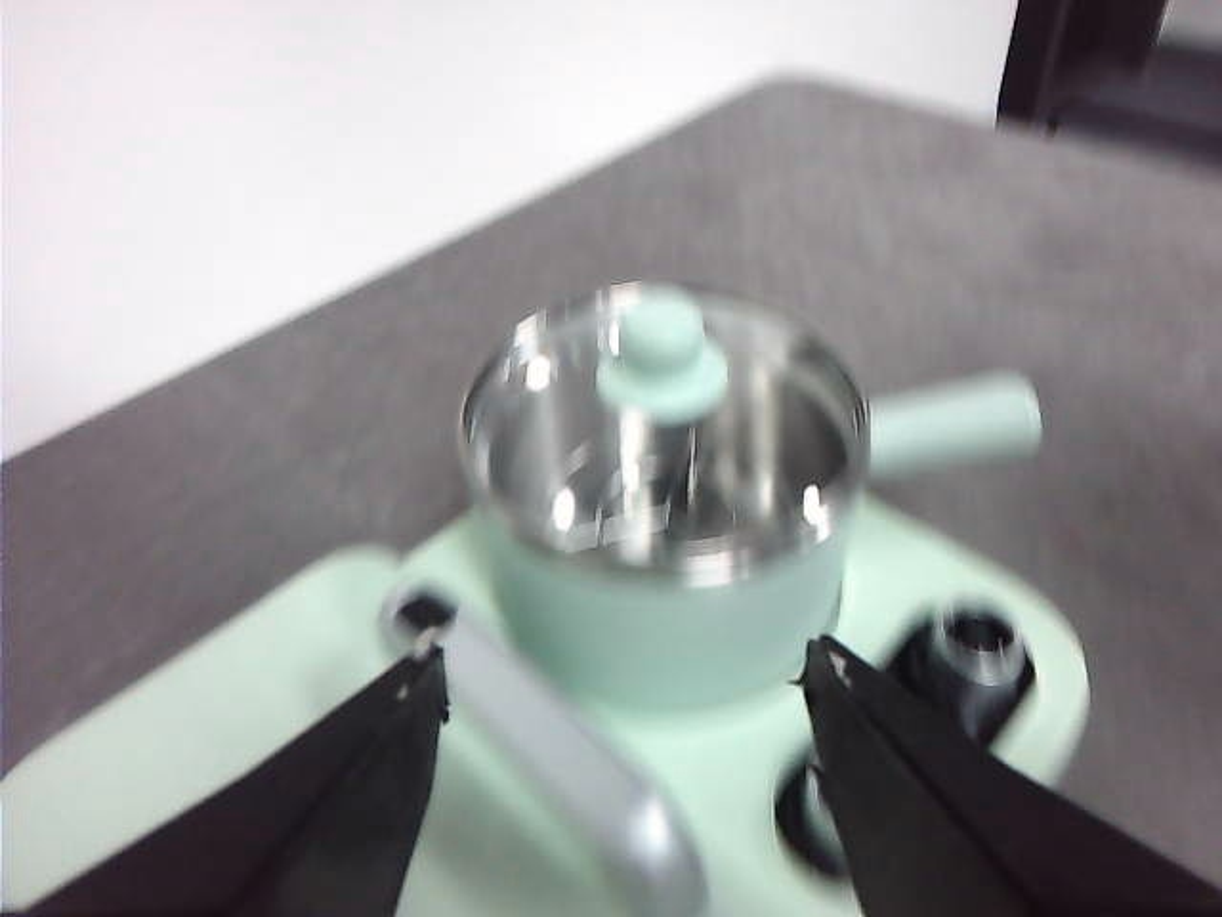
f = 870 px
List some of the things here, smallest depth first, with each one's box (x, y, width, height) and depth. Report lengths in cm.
1. mint green toy stove: [2, 499, 1086, 416], 23.9 cm
2. toy saucepan: [460, 281, 581, 426], 35.6 cm

